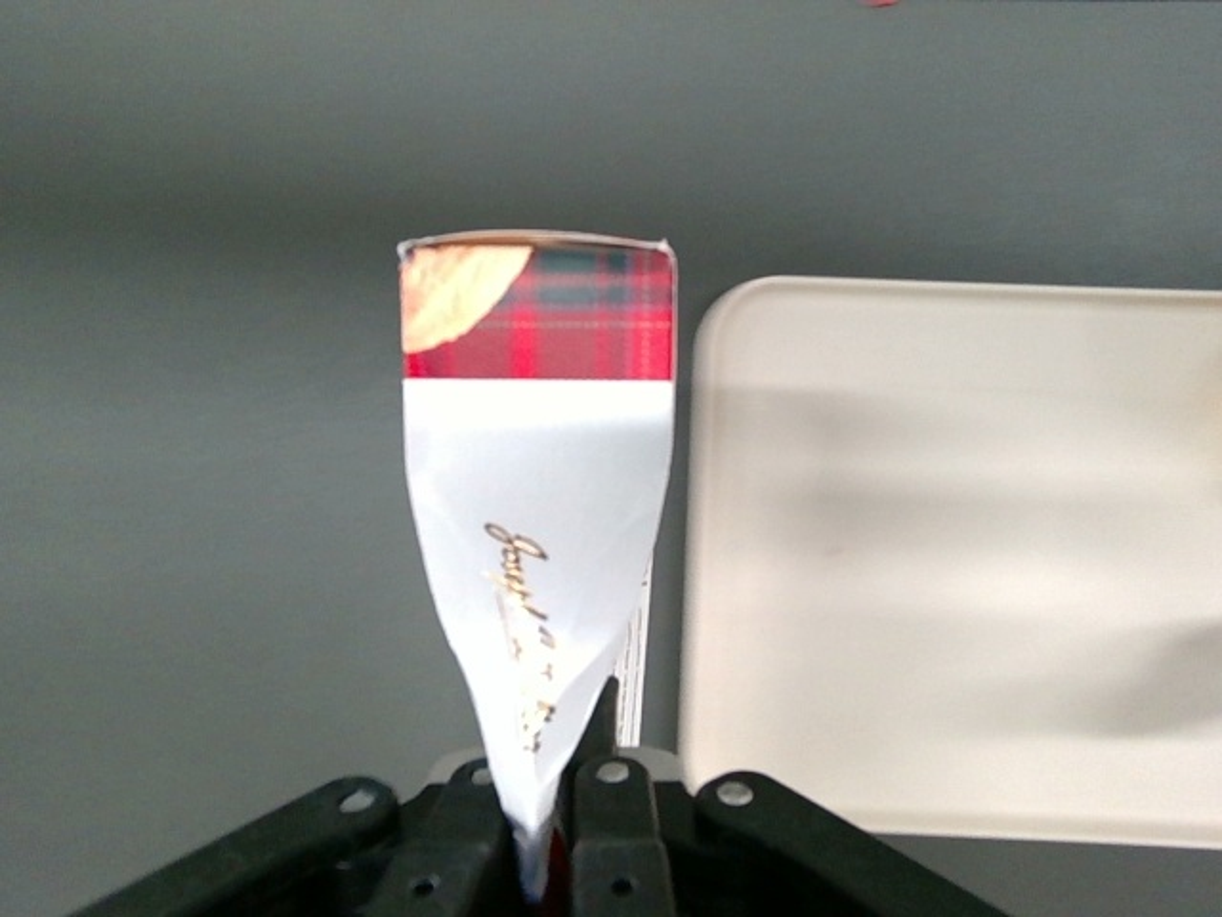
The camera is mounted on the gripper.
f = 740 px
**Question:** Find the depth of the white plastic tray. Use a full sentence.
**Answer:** In this image, the depth of the white plastic tray is roughly 13.8 inches.

